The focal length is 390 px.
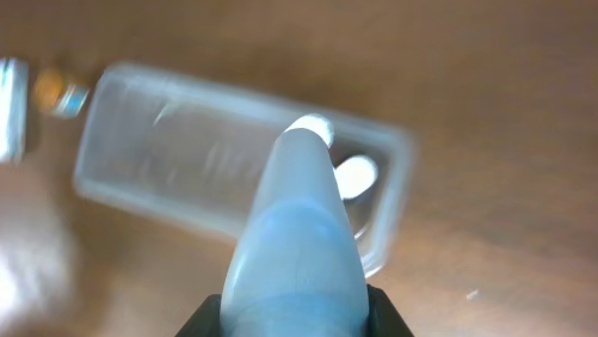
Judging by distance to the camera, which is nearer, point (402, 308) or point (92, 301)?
point (402, 308)

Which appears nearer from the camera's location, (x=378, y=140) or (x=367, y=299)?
(x=367, y=299)

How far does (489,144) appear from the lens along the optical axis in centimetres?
42.4

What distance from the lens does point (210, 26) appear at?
479mm

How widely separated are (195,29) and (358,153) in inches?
10.11

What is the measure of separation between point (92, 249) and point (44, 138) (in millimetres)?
167

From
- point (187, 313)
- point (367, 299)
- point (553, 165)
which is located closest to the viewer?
point (367, 299)

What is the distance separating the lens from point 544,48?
0.42m

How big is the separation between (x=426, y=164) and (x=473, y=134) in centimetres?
5.7

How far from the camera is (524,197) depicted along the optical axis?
16.39 inches

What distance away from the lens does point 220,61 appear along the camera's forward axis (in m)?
0.47

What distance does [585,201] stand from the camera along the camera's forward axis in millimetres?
408

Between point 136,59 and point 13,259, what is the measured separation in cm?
32.2

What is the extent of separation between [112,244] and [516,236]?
0.47 meters

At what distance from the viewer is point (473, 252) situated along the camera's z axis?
41.9cm

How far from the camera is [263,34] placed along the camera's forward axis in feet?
1.54

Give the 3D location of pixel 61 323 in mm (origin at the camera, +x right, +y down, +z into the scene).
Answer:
(-312, 203, 482)

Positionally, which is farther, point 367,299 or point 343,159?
point 343,159

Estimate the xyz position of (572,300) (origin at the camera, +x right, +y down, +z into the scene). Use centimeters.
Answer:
(27.3, 13.3, 40.4)

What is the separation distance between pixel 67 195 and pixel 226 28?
302 mm

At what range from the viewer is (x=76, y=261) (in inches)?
19.09

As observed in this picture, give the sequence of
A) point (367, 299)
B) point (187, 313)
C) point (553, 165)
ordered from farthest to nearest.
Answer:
1. point (187, 313)
2. point (553, 165)
3. point (367, 299)

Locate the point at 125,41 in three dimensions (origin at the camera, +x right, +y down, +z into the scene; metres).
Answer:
(-0.228, -0.168, 0.495)
